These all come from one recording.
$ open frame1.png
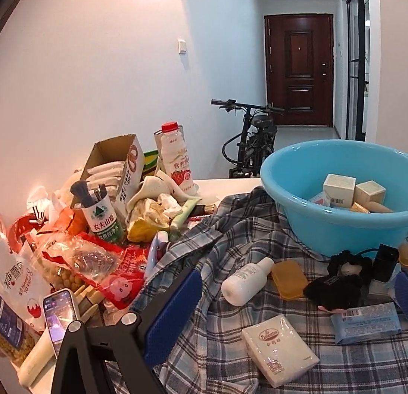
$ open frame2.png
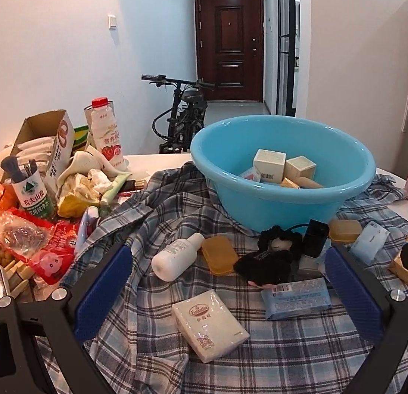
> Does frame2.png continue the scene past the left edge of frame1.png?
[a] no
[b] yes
[a]
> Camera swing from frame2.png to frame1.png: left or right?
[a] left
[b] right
[a]
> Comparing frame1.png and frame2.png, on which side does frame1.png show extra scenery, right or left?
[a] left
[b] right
[a]
